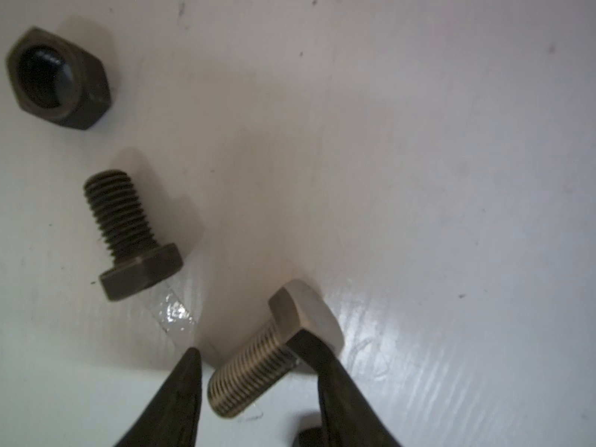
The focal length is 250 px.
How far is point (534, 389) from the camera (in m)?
0.096
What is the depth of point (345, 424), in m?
0.065
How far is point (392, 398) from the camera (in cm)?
9.9
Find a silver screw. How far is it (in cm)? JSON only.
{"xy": [266, 359], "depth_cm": 8.2}
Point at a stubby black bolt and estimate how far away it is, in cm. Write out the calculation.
Position in the image: (144, 261)
Edge pixels: (94, 175), (149, 286)
Size in the image = √((149 - 94)² + (286 - 175)²) = 124 px
True size ≈ 3.4 cm
Distance from the camera = focal length × true size / size in the image = 250 × 3.4 / 124 = 6.9 cm
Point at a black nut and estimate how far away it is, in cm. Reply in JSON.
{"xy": [57, 76], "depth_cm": 7.6}
